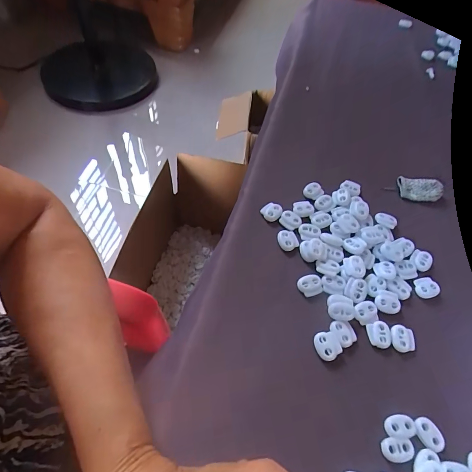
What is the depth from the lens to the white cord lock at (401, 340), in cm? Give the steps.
Edge pixels: (402, 325), (402, 353)
Actual size across the line of sight ≈ 2.3 cm
Size in the image = 353 - 325 = 28 px
Focal length ≈ 330 px
Distance = focal length * actual size / size in the image = 330 * 2.3 / 28 = 27.1 cm
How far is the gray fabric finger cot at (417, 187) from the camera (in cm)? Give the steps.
Edge pixels: (397, 187), (443, 191)
Actual size across the line of sight ≈ 5.2 cm
Size in the image = sqrt((443 - 397)^2 + (191 - 187)^2) = 46 px
Distance = focal length * actual size / size in the image = 330 * 5.2 / 46 = 37.3 cm
